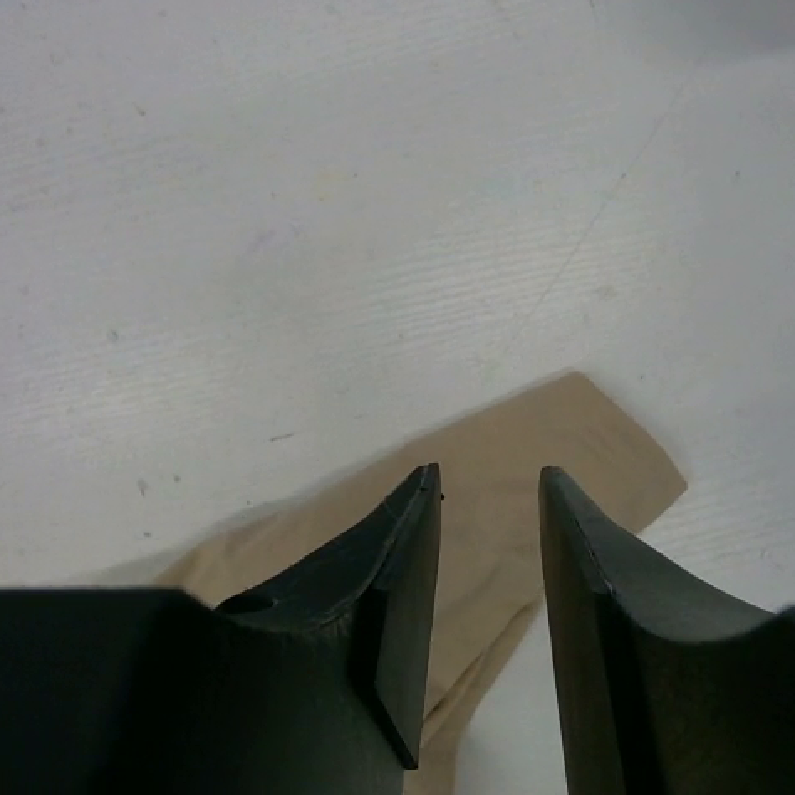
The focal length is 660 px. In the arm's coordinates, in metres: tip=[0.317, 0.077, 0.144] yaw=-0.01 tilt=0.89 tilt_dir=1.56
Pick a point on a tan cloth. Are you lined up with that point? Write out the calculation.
Tan cloth: pixel (493, 452)
Where the gripper would land if lowered straight down: (490, 448)
Error right in the picture ≈ 0.001 m
Error up in the picture ≈ -0.001 m
Picture right, in the arm's axes = (cos(yaw), sin(yaw)) = (cos(-0.01), sin(-0.01)) = (1.000, -0.010)
Picture up, in the arm's axes = (-sin(yaw), cos(yaw)) = (0.010, 1.000)
Move = error right × picture right + error up × picture up = 0.001 × (1.000, -0.010) + (-0.001) × (0.010, 1.000) = (0.001, -0.001) m
Target = tip + move = (0.317, 0.077) + (0.001, -0.001) = (0.318, 0.076) m
Distance to move = √(0.001² + (-0.001)²) = 0.001 m
Lined up (within 0.02 m)? 0.001 < 0.02, so yes
